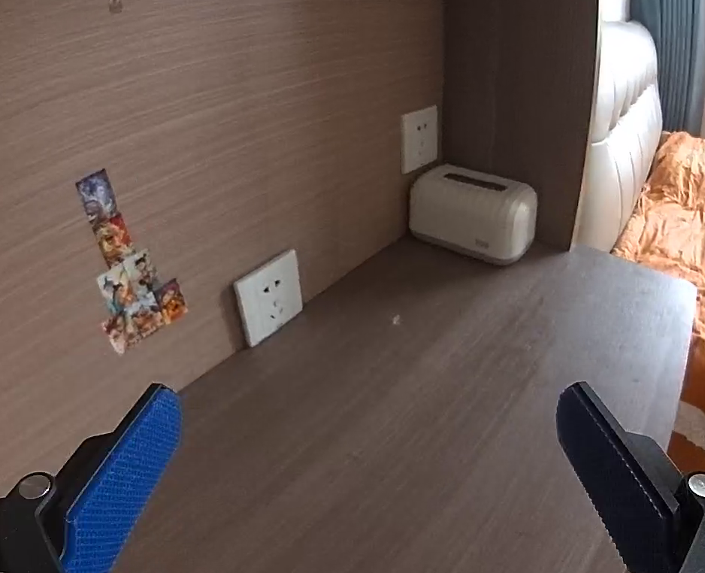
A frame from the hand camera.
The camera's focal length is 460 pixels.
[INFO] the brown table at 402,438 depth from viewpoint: 0.396 m
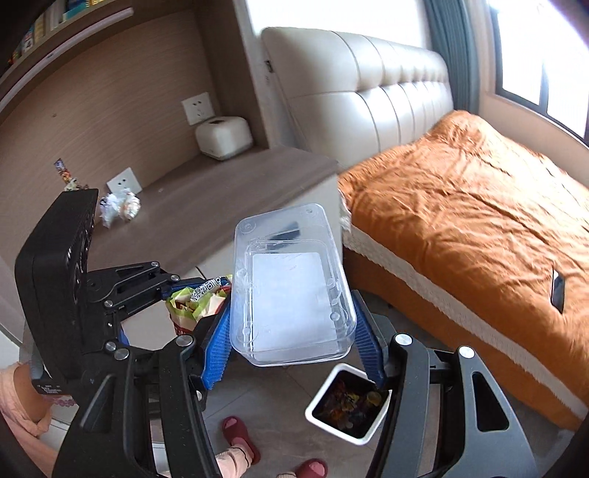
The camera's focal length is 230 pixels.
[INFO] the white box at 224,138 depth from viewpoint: 0.496 m
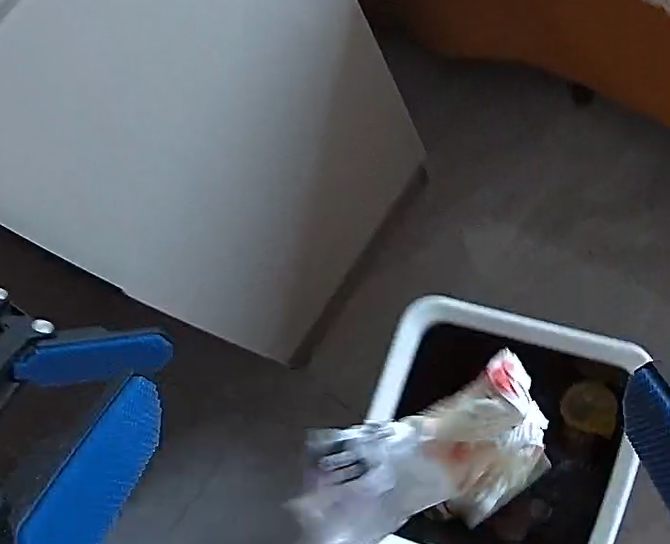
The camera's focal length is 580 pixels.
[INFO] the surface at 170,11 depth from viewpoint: 0.349 m
